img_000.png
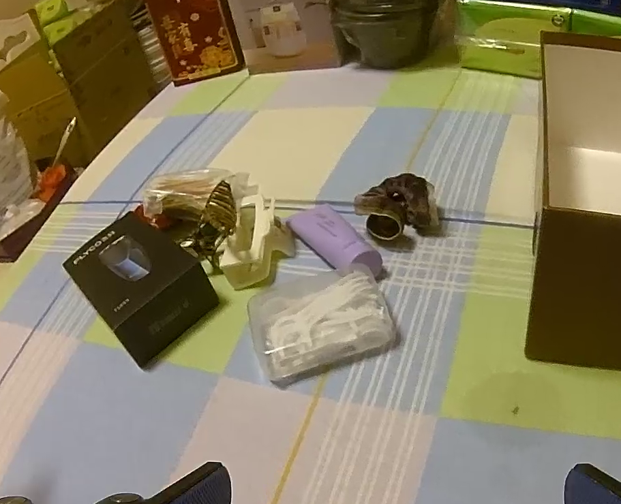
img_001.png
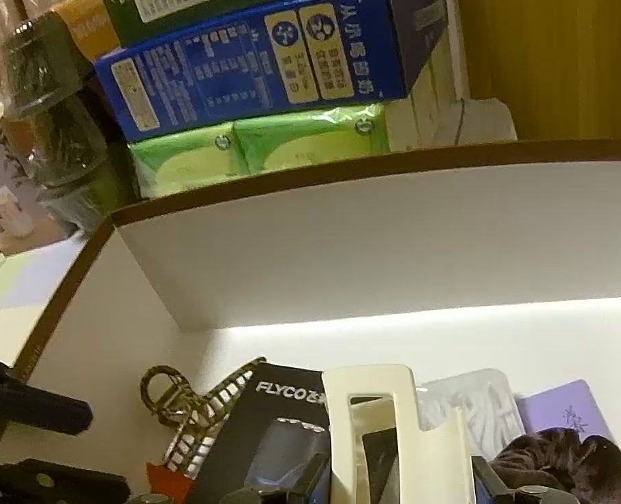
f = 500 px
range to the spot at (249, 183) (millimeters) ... 284
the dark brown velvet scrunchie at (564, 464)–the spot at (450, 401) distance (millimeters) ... 79
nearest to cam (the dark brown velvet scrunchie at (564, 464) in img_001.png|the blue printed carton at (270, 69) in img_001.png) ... dark brown velvet scrunchie
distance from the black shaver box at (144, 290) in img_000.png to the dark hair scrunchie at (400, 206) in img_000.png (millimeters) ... 192
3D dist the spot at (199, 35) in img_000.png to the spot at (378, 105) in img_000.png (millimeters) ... 296
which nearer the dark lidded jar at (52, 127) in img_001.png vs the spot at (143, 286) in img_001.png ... spot at (143, 286) in img_001.png
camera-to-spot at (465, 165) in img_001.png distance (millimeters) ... 250
